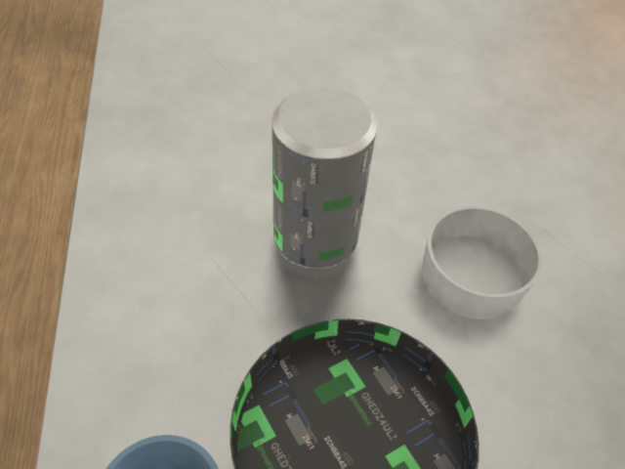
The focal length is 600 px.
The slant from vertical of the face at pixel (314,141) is 90 deg.
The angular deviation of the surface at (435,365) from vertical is 3 deg.
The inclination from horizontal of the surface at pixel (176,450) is 85 deg.
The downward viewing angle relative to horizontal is 51 deg.
